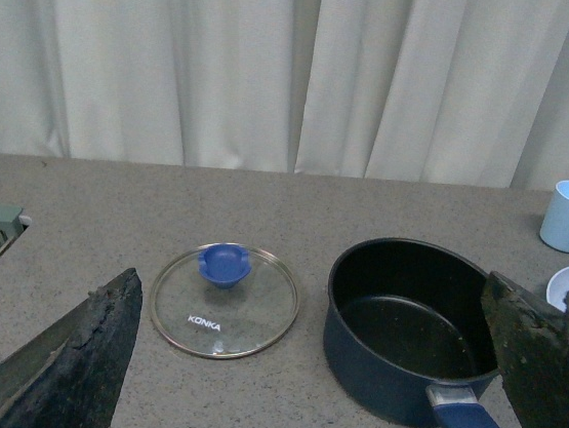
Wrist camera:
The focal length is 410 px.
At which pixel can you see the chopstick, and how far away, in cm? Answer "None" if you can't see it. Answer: None
